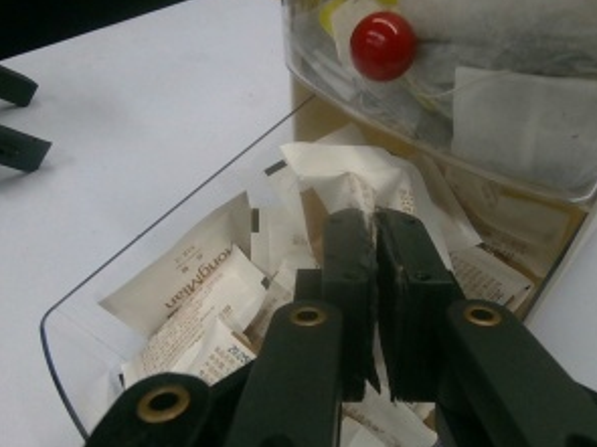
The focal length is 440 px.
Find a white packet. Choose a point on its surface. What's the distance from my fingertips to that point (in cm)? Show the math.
Where the fingertips would meet: at (361, 239), depth: about 11.2 cm
White packet: at (146, 300), depth: about 16.8 cm
Ahead = object depth - fingertip depth = 16.8 - 11.2 = 5.6 cm
Right of the fingertips: about -7.8 cm
Down from the fingertips: about 2.7 cm
Total distance = sqrt(ahead^2 + right^2 + down^2) = sqrt(5.6^2 + (-7.8)^2 + 2.7^2) = 10.0 cm
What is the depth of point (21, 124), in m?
0.320
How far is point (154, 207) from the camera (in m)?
0.263
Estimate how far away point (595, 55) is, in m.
0.095
